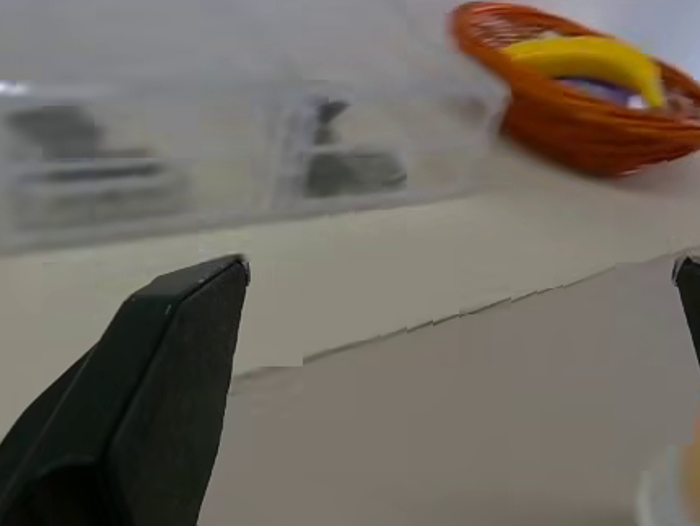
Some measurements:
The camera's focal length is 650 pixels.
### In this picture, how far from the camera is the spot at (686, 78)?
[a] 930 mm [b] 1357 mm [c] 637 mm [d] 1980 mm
c

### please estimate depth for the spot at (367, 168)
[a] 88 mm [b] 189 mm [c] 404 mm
c

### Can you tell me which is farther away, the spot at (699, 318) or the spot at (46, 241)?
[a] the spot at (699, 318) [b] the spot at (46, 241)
b

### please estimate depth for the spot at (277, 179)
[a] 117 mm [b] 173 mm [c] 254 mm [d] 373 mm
d

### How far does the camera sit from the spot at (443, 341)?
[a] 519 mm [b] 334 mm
b

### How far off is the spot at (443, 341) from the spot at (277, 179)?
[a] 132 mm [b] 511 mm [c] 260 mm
a

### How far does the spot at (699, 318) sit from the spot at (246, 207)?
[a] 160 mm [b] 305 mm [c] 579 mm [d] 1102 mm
b

